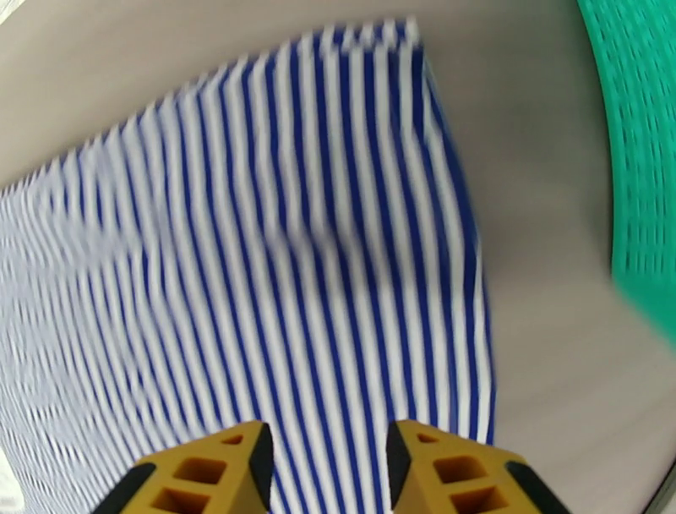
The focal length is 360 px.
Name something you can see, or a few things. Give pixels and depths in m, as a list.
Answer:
- striped cloth [278,253]: 0.135 m

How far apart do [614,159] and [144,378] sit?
0.24m

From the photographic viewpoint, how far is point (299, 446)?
142 millimetres

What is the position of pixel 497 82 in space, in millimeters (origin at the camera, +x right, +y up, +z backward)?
(69, 76, -126)

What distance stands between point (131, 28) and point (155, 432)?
0.684 ft

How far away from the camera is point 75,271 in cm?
13.9

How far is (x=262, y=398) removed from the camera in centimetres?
14.1

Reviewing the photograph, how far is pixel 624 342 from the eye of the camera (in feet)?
0.44

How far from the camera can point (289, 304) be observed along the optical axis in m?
0.14

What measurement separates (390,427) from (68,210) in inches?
6.78

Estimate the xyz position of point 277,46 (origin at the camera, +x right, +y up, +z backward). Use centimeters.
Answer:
(-2.5, 9.0, -12.7)

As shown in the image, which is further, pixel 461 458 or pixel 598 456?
pixel 598 456

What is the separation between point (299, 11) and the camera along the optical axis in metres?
0.13

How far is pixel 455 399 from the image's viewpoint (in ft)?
0.45

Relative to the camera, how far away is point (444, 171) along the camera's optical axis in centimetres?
13.0

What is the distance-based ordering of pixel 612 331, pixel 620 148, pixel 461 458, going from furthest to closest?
pixel 612 331, pixel 620 148, pixel 461 458

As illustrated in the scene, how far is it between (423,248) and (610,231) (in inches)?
3.87

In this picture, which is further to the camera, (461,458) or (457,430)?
(457,430)
